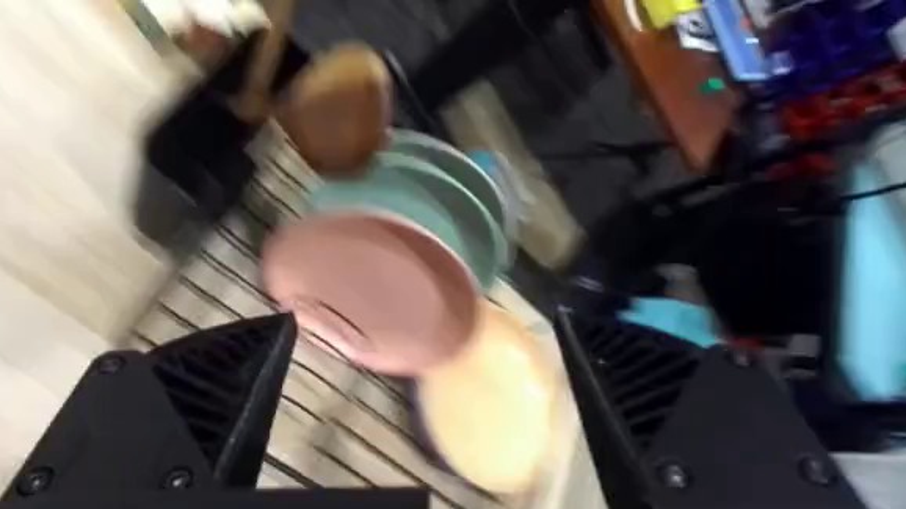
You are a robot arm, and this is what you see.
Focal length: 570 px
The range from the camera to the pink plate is 0.459m.
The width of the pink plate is 0.169m.
